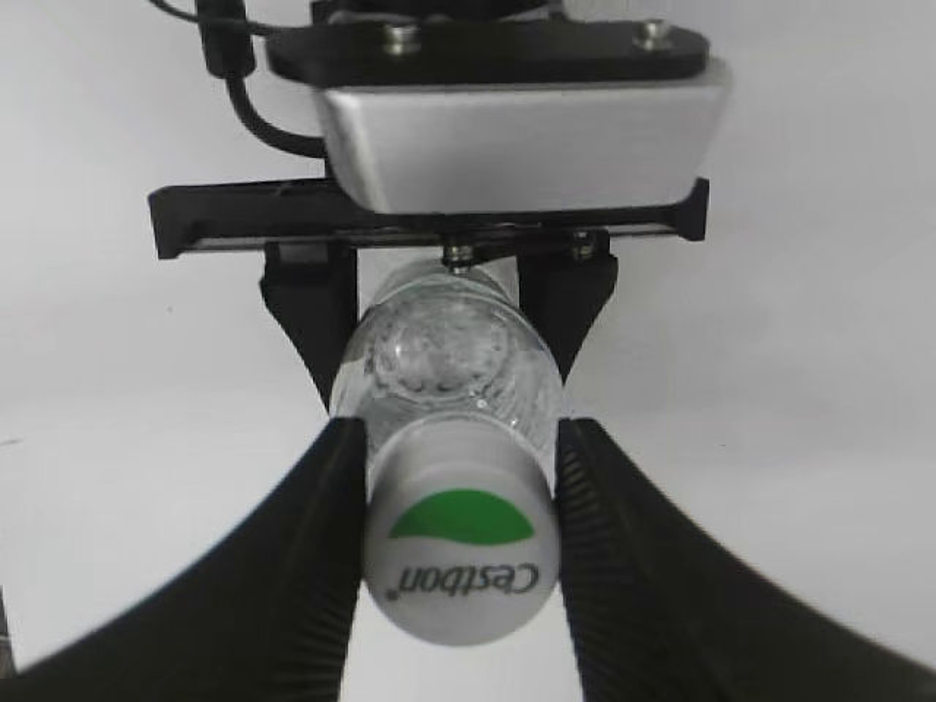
- jaw tip to the white cap at pixel column 462, row 563 distance: 2.1 centimeters
